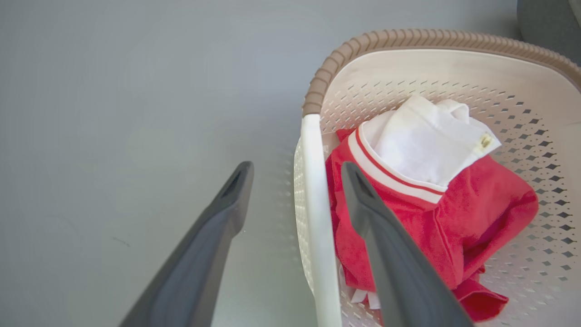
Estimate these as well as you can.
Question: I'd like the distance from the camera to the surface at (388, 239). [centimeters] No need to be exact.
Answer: From the viewpoint of this photo, the surface at (388, 239) is 7 cm away.

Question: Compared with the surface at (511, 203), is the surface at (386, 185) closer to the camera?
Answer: yes

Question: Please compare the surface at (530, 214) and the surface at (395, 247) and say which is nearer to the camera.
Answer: Weighing the surface at (530, 214) against the surface at (395, 247) for camera distance, the nearer is the surface at (395, 247).

